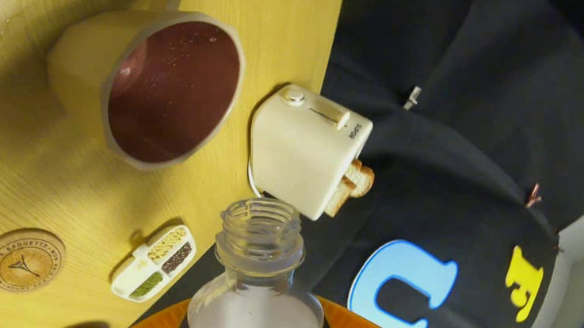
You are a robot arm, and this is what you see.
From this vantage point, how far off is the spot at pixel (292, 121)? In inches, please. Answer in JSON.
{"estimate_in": 14.6}
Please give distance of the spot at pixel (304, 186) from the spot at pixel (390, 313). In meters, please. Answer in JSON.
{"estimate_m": 0.456}
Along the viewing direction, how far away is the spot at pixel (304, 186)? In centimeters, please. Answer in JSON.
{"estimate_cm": 41.5}
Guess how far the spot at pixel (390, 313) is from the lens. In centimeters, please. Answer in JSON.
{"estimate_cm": 51.5}
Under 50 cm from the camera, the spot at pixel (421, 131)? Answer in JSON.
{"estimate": false}
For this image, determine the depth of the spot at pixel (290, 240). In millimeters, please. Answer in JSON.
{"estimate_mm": 90}
